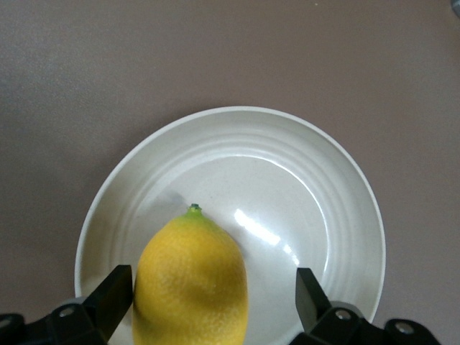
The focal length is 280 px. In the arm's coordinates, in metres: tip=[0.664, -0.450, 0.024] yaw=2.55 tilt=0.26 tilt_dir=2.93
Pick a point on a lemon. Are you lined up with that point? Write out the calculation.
Lemon: at (190, 284)
Spot straight below the gripper: (214, 280)
Gap right in the picture ≈ -0.017 m
Gap up in the picture ≈ 0.011 m
Picture right, in the arm's axes = (cos(yaw), sin(yaw)) = (cos(2.55), sin(2.55)) = (-0.830, 0.558)
Picture up, in the arm's axes = (-sin(yaw), cos(yaw)) = (-0.558, -0.830)
Move = gap right × picture right + gap up × picture up = -0.017 × (-0.830, 0.558) + 0.011 × (-0.558, -0.830) = (0.008, -0.019) m
Target = tip + move = (0.664, -0.450) + (0.008, -0.019) = (0.672, -0.469) m
Length of the move = √(0.008² + (-0.019)²) = 0.021 m
Lined up (within 0.02 m)? 0.021 ≥ 0.02, so no
